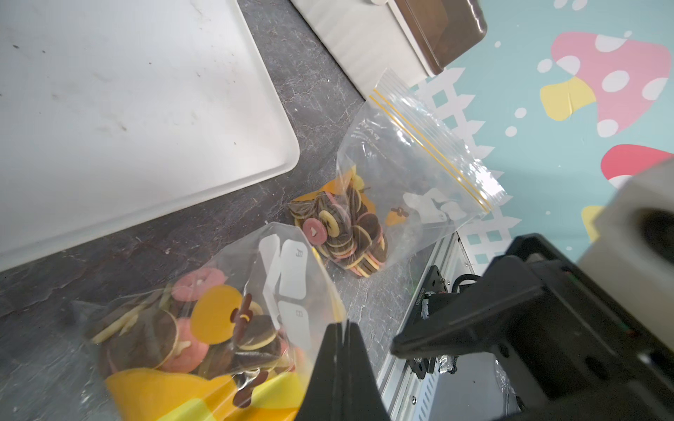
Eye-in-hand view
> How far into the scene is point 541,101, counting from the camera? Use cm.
47.5
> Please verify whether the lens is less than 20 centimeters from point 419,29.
no
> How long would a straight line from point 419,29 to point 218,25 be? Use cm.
27.4
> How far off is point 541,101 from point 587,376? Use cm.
54.0
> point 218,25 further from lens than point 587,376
yes
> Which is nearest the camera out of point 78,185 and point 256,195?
point 78,185
